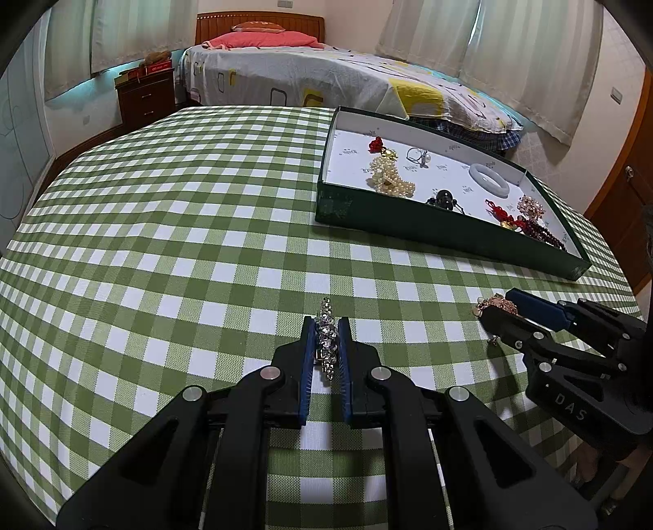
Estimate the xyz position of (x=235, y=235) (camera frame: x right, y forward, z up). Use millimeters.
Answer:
(-63, 164, 19)

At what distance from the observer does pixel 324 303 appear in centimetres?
13.9

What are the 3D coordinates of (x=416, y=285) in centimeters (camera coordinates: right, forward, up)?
(5.9, 15.8, -1.5)

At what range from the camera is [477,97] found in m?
1.041

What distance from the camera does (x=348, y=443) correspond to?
0.307 ft

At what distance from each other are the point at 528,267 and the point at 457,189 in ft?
0.395

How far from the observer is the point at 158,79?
1.116 meters

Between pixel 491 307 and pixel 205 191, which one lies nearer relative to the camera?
pixel 491 307

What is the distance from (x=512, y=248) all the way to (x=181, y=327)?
251 millimetres

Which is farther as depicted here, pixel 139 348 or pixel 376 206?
pixel 376 206

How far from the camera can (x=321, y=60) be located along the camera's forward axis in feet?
1.622

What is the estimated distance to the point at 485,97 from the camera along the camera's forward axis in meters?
1.142

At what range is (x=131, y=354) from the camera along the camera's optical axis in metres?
0.099

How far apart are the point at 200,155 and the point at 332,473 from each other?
0.955 feet

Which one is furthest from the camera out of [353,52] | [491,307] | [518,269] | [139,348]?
[353,52]

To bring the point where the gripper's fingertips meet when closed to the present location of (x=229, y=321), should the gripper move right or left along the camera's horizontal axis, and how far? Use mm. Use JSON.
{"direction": "left", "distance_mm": 52}

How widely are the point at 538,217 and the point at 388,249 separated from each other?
26.3 centimetres

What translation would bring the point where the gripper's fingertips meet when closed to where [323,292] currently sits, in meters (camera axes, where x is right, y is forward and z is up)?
(-0.002, 0.015, 0.017)

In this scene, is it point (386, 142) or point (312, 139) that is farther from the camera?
point (386, 142)

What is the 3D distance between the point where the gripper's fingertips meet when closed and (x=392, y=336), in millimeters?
37

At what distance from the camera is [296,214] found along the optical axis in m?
0.185

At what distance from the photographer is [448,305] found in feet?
0.498

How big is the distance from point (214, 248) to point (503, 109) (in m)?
1.808

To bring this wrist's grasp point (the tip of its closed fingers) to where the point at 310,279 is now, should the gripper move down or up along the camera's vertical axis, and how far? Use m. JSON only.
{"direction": "up", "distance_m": 0.025}

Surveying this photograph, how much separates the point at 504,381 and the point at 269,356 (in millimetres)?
146

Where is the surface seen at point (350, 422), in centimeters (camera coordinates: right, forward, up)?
(0.7, 6.5, -4.9)

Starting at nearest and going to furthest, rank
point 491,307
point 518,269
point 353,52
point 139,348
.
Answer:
point 139,348 → point 491,307 → point 518,269 → point 353,52
